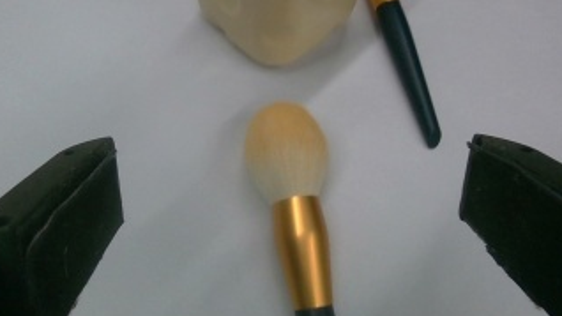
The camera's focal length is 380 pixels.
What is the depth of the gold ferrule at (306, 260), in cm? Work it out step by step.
Physical size ≈ 4.5 cm
Edges: (291, 199), (318, 307)
Size in the image = √((318 - 291)² + (307 - 199)²) = 111 px
Depth = focal length × physical size / size in the image = 380 × 4.5 / 111 = 15.4 cm
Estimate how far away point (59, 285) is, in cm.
6.7
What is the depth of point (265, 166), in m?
0.171
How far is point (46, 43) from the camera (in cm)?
24.2
